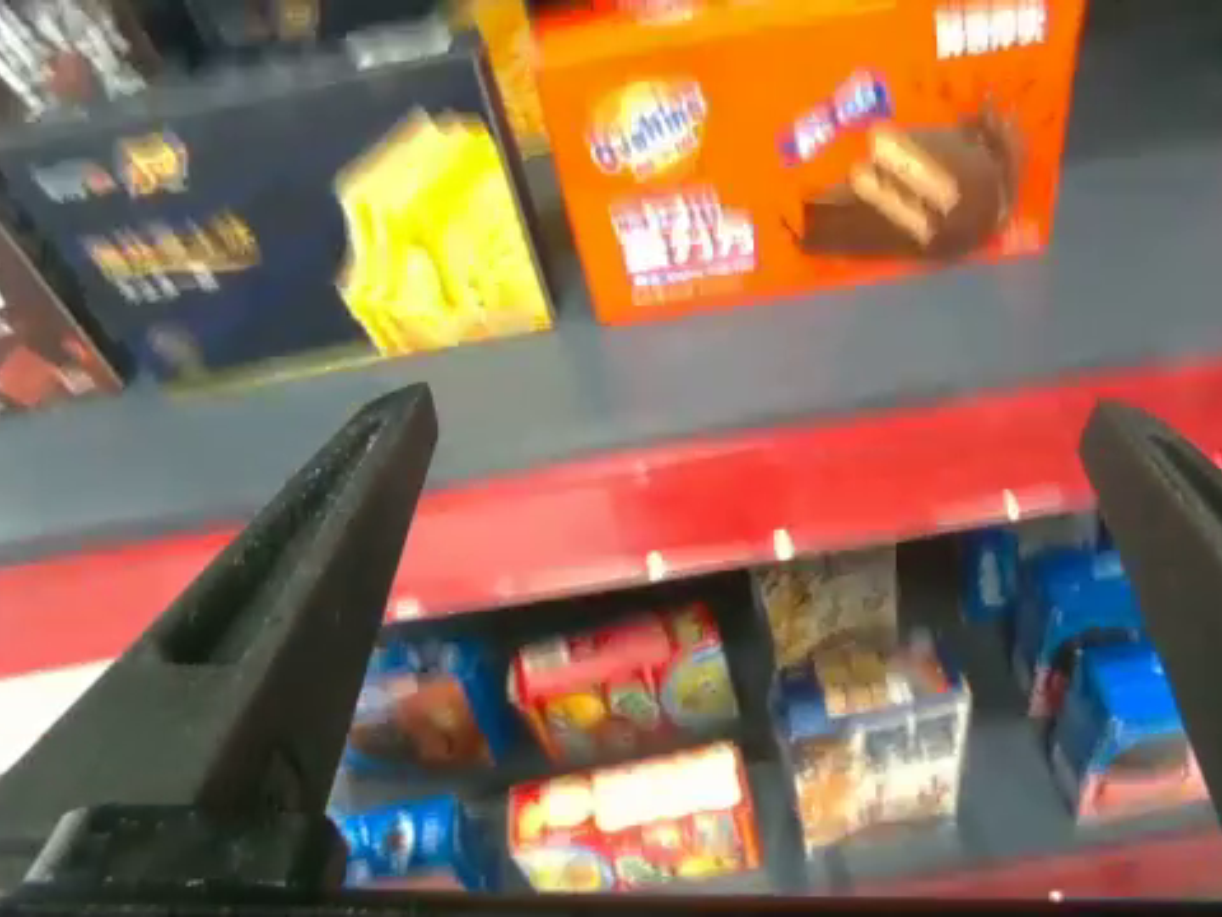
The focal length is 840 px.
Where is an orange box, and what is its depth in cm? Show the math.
Position in the image: (808, 141)
Opposite edges: (558, 168), (1064, 137)
Size in the image = √((1064 − 558)² + (168 − 137)²) = 507 px
Actual size ≈ 17.5 cm
Distance = focal length × actual size ÷ size in the image = 840 × 17.5 ÷ 507 = 29.0 cm
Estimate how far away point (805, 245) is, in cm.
30.5
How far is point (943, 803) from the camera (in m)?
0.549
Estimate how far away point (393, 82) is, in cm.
25.8
